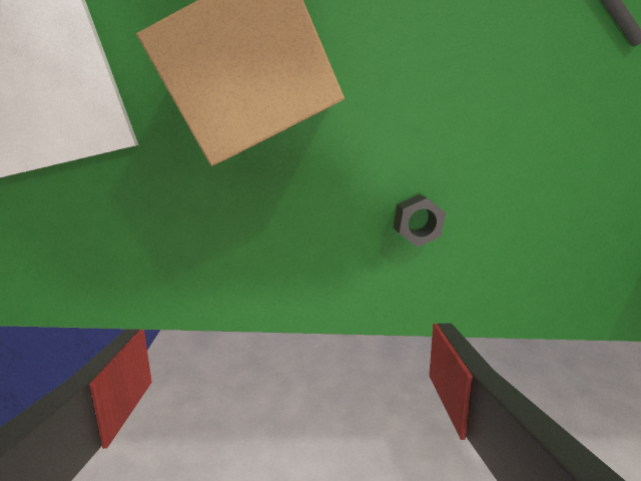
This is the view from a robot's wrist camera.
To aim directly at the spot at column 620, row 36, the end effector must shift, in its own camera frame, up.
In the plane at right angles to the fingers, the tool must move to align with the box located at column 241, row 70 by 0.7 inches to the left and 4.0 inches up.
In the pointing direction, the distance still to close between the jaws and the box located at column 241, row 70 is 1.2 inches.
